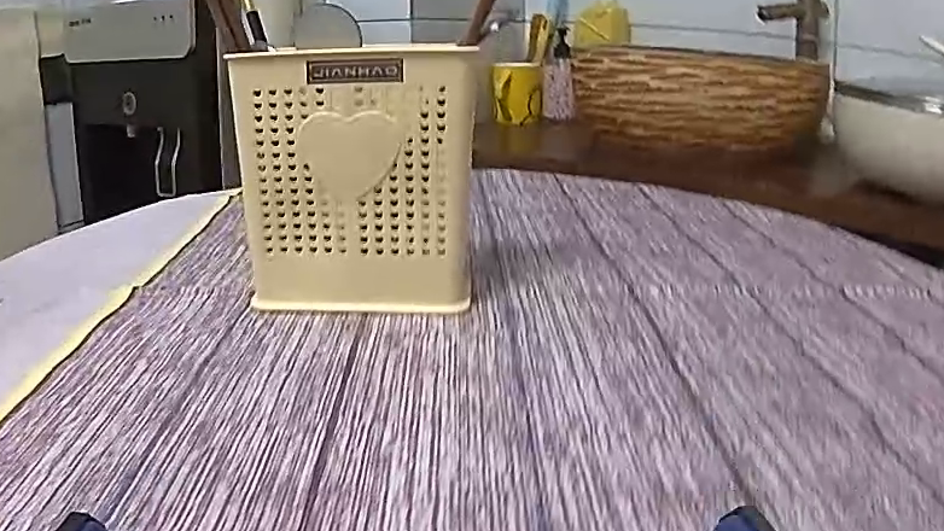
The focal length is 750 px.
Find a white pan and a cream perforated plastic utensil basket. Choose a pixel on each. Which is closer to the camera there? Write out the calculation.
White pan: at (936, 149), depth ≈ 65.3 cm
Cream perforated plastic utensil basket: at (351, 144), depth ≈ 40.0 cm
Comparison: 40.0 < 65.3
Closer to the camera: cream perforated plastic utensil basket
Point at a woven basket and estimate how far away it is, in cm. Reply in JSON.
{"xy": [634, 94], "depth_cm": 87.8}
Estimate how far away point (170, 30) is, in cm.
90.4
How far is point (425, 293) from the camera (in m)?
0.432
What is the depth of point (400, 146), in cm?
40.0
